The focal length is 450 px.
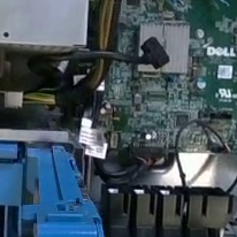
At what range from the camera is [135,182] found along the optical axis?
0.435 metres

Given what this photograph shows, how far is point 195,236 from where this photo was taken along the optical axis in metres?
0.363

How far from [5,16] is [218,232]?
0.770 ft

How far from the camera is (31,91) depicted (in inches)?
13.20

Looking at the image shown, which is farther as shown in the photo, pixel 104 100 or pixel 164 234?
pixel 104 100

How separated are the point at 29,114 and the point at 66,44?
0.084 metres

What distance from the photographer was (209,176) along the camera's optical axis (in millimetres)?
455

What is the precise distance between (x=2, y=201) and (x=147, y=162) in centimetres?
18.2

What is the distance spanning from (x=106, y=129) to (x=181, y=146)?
7.2cm

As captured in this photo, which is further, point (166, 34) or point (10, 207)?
point (166, 34)

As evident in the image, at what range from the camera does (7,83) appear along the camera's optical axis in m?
0.369

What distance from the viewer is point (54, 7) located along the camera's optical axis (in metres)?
0.255

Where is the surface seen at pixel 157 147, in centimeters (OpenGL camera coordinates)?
(3.4, -2.7, -43.1)

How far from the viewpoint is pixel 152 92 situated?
0.426 metres

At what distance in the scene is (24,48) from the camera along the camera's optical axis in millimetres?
299

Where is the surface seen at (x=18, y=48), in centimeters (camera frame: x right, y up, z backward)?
(-6.7, 4.7, -30.1)

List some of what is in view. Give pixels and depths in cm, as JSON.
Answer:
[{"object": "disk", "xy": [67, 236], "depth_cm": 12.0}]

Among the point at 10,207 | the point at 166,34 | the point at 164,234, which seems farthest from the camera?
the point at 166,34
